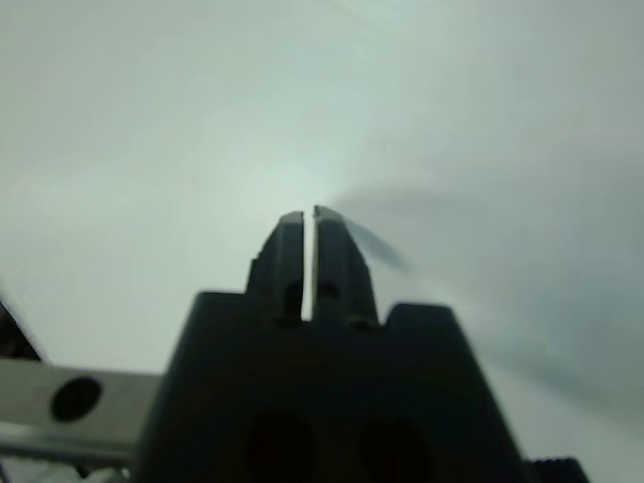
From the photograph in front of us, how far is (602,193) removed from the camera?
8.0 cm

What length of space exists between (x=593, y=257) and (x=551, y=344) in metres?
0.03

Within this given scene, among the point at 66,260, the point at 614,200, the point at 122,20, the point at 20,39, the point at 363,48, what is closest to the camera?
the point at 614,200

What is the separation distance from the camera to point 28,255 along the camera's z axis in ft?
1.05

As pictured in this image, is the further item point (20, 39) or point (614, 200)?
point (20, 39)

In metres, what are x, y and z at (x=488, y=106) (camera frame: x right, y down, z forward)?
(0.054, -0.040, 0.087)

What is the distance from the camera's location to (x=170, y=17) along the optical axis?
133 millimetres

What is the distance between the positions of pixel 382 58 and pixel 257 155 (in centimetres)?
6.3

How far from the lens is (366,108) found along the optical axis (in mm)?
104

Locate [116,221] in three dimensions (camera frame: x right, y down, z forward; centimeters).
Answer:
(-13.2, -1.5, 20.8)

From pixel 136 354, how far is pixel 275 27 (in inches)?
10.04

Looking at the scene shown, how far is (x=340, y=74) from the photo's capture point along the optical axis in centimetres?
10.5

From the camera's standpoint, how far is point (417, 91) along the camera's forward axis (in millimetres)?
95

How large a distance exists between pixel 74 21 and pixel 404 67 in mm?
193

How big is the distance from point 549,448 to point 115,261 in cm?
26.8

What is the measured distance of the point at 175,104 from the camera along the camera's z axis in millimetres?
148

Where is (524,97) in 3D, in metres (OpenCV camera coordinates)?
(0.062, -0.041, 0.082)

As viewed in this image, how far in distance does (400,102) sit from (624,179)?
6.5 cm

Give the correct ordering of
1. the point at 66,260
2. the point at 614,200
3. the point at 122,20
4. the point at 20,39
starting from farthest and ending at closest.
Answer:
the point at 66,260 > the point at 20,39 > the point at 122,20 > the point at 614,200

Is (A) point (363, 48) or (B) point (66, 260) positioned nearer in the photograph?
(A) point (363, 48)

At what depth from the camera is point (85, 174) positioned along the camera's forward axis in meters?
0.21

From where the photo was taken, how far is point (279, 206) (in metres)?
0.14
